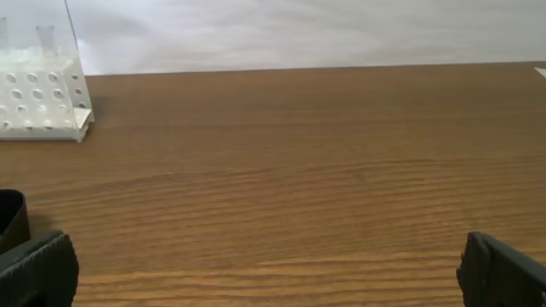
Looking through the camera, the spot at pixel <67, 193> is about 376mm away.
Looking through the camera, the spot at pixel <95, 133> is about 460mm away.
The spot at pixel <192, 190> and the spot at pixel <95, 133> sit about 162mm from each other.
Comparing the spot at pixel <83, 21> and the spot at pixel <24, 134>, the smaller distance from the camera belongs to the spot at pixel <24, 134>.
